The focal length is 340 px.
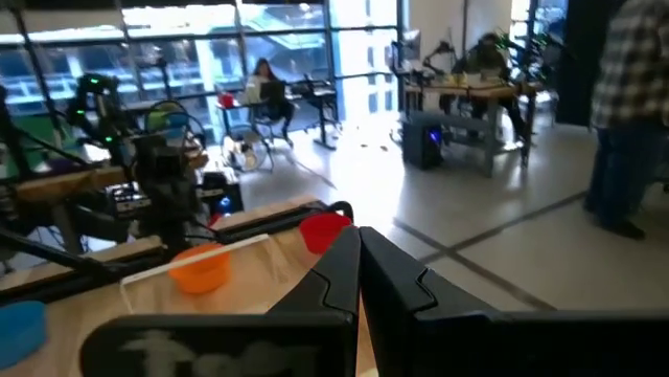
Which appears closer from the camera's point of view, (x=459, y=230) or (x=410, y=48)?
(x=459, y=230)

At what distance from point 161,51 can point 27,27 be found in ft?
4.111

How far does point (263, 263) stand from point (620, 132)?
255.2 cm

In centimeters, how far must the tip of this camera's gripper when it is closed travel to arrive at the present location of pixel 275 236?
74.3

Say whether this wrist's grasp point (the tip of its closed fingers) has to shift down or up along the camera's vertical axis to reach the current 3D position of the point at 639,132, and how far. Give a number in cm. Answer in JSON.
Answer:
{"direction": "up", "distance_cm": 36.6}

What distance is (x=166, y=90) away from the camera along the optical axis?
428.2cm

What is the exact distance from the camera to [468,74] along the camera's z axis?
3.607 metres

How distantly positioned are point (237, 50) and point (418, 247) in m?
3.606

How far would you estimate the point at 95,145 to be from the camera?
176.9 centimetres

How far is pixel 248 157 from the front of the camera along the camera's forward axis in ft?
13.809

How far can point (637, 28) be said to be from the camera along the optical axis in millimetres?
1927

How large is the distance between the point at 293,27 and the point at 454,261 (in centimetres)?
392.6

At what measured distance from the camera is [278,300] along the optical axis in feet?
1.989

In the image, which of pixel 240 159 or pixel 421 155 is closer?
pixel 421 155

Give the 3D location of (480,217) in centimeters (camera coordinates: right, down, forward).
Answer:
(116.6, 23.6, 268.1)

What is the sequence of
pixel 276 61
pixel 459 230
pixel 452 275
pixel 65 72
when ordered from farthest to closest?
pixel 276 61 > pixel 65 72 > pixel 459 230 > pixel 452 275

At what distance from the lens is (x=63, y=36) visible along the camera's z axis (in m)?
3.726

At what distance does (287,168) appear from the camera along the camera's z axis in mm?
4310

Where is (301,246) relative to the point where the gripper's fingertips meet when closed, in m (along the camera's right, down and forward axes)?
(-0.081, 0.116, 0.666)

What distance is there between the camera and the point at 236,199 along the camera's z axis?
228.3 centimetres

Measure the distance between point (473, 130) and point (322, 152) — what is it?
212.6 cm

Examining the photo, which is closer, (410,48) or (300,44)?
(410,48)

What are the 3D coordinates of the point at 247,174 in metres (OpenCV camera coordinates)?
(-1.050, -0.160, 4.197)

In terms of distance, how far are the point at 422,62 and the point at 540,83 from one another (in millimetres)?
1427

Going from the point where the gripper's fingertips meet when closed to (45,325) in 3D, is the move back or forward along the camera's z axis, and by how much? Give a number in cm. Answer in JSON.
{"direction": "forward", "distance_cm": 44.6}

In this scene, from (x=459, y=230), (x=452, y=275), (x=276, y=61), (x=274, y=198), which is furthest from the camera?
(x=276, y=61)

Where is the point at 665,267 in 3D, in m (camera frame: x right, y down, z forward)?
(1.879, 0.452, 1.905)
